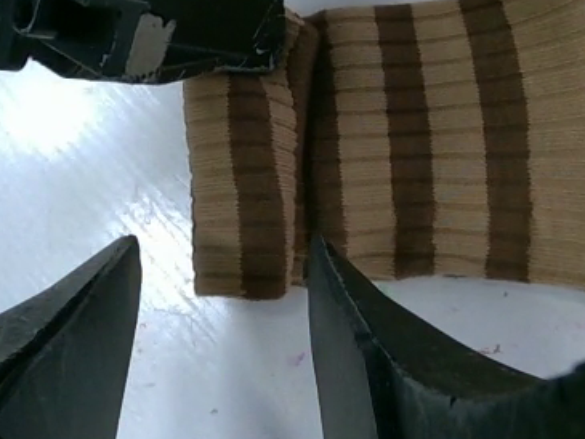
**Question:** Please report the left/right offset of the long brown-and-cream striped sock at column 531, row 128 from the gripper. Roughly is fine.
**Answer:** Best guess: 3 in to the right.

